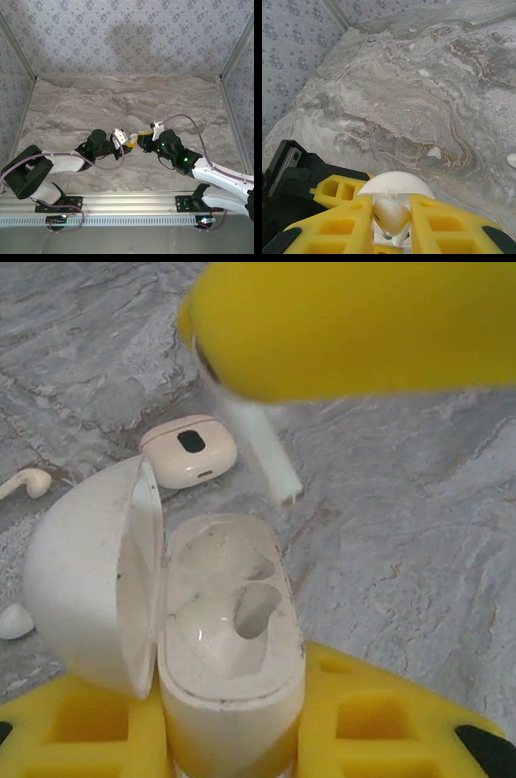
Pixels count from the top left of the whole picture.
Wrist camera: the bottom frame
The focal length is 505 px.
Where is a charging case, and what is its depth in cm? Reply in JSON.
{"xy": [231, 638], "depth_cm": 6.6}
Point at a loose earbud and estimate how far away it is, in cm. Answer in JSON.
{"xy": [22, 482], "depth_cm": 28.0}
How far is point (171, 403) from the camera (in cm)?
35.0
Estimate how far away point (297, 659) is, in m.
0.062
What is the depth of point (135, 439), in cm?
32.3
